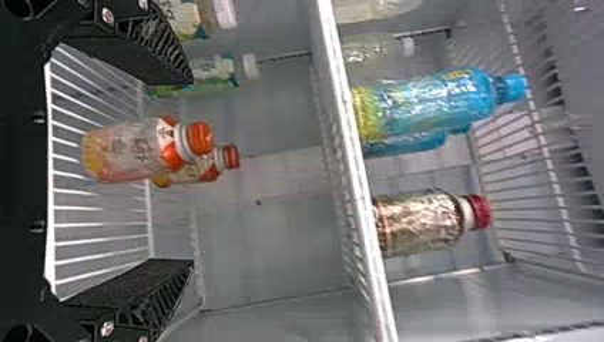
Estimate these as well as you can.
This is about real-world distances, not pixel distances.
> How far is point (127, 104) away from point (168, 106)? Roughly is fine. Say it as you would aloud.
Twelve centimetres.
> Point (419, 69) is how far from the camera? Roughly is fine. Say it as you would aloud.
Sixty-four centimetres.
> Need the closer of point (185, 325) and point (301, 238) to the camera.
Point (185, 325).
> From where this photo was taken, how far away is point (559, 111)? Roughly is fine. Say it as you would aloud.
Fifty-seven centimetres.
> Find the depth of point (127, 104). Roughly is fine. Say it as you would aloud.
Forty-six centimetres.
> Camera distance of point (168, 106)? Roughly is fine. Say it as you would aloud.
Fifty-eight centimetres.
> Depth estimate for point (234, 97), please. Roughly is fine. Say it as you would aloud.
Sixty-five centimetres.
